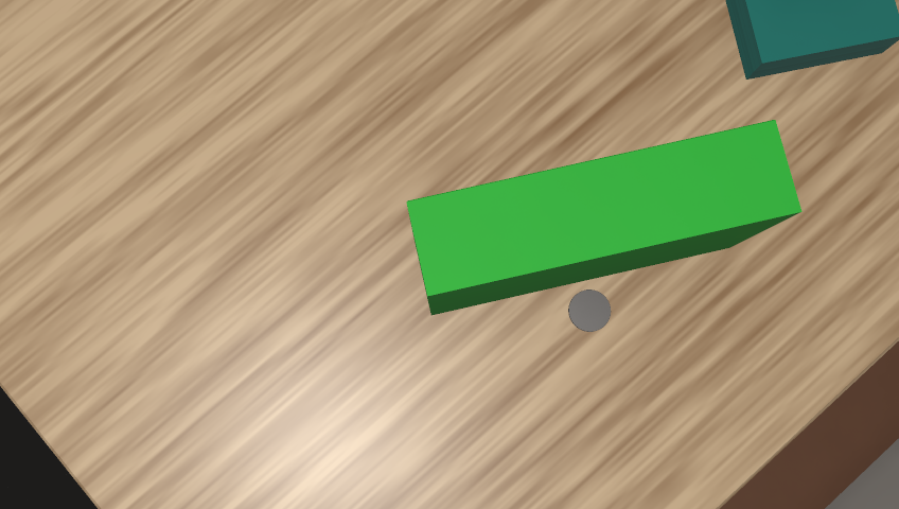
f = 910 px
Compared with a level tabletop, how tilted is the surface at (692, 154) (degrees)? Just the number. 0
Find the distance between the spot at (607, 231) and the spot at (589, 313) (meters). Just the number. 0.105
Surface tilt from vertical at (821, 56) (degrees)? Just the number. 1
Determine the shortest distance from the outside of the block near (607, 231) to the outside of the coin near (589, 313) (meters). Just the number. 0.005
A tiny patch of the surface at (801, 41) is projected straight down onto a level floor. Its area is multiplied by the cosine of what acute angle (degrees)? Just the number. 0
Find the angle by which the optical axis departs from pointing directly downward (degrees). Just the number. 8
